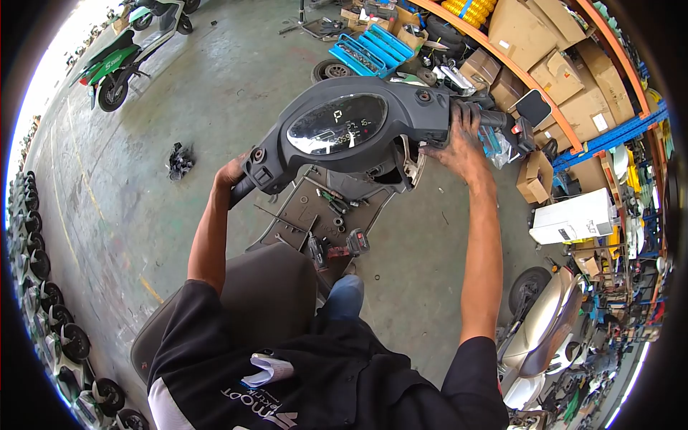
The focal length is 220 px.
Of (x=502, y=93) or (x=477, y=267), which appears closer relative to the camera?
(x=477, y=267)

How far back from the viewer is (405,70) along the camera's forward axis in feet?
6.219

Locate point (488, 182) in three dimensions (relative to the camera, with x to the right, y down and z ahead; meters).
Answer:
(0.244, -0.052, 0.316)

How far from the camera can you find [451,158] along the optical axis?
1.159 feet

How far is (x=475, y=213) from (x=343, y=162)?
274 millimetres

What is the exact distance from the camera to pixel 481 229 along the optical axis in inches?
12.74

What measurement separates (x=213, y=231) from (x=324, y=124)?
0.998 ft

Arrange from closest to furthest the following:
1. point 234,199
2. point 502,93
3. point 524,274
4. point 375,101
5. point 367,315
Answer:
point 375,101
point 234,199
point 367,315
point 524,274
point 502,93

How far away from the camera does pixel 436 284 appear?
154.6 centimetres

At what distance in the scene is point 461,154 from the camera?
13.25 inches

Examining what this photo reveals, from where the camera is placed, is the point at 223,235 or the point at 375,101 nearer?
the point at 375,101

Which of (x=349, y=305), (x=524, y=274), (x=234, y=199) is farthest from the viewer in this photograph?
(x=524, y=274)

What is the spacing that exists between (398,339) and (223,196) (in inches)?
60.00

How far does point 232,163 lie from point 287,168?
0.463 feet

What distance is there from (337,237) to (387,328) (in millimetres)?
891

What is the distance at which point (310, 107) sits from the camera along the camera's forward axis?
0.374 m

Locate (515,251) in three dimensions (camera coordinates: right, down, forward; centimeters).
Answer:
(179.9, 39.9, 179.6)

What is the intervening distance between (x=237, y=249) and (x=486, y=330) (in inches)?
60.92

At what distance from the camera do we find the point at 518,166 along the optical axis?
197.6 cm

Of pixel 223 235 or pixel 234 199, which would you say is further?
pixel 234 199

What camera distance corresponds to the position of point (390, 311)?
1445mm

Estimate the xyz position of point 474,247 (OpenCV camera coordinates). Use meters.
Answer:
(0.224, 0.058, 0.331)

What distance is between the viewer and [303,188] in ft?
3.510
